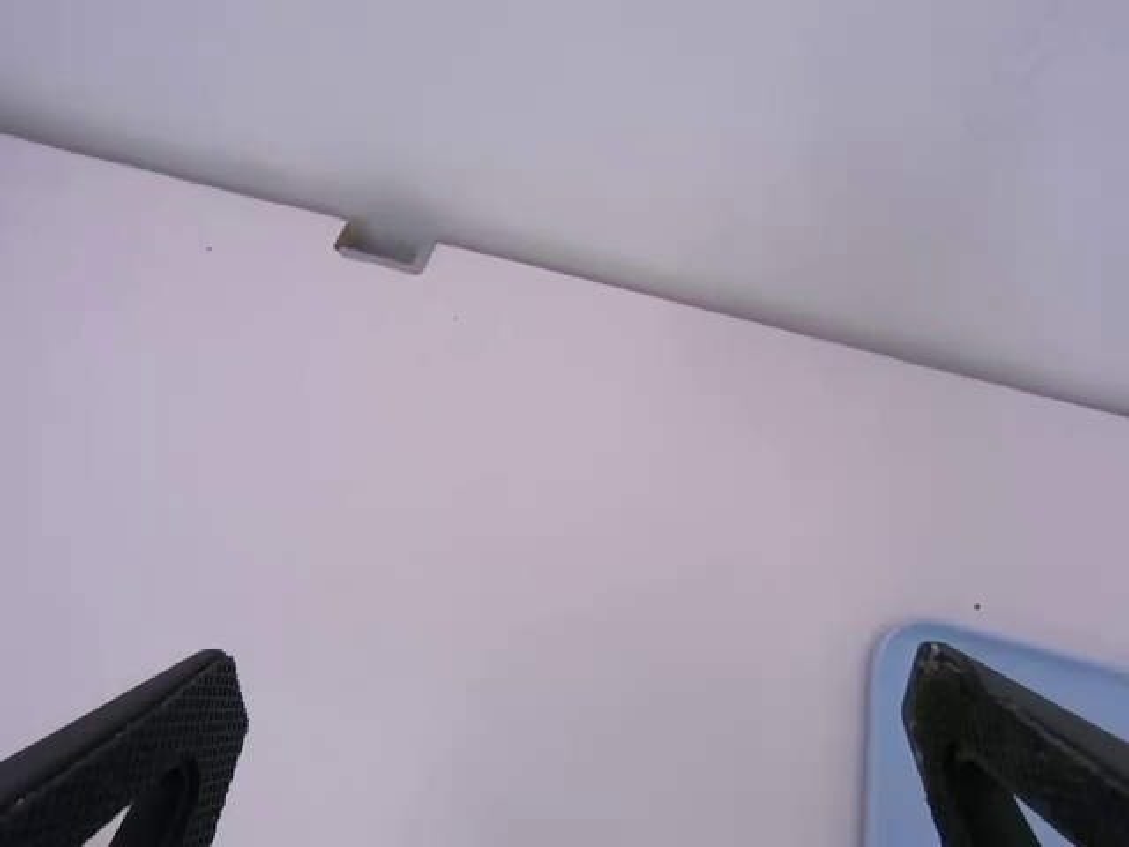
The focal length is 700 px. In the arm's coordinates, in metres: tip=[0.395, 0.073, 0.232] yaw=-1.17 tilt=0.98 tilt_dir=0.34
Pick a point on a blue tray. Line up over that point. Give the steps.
Blue tray: pixel (1096, 692)
Going straight down, the gripper lands at: (528, 786)
Gap right in the image ≈ 0.306 m
Gap up in the image ≈ 0.044 m
Image right, in the arm's axes = (cos(yaw), sin(yaw)) = (cos(-1.17), sin(-1.17)) = (0.390, -0.921)
Image up, in the arm's axes = (-sin(yaw), cos(yaw)) = (0.921, 0.390)
Move = gap right · image right + gap up · image up = 0.306 · (0.390, -0.921) + 0.044 · (0.921, 0.390) = (0.160, -0.265) m
New position = tip + move = (0.395, 0.073) + (0.160, -0.265) = (0.555, -0.192) m
Distance to move = √(0.160² + (-0.265)²) = 0.310 m
Lined up already (within 0.02 m)? 0.310 ≥ 0.02, so no
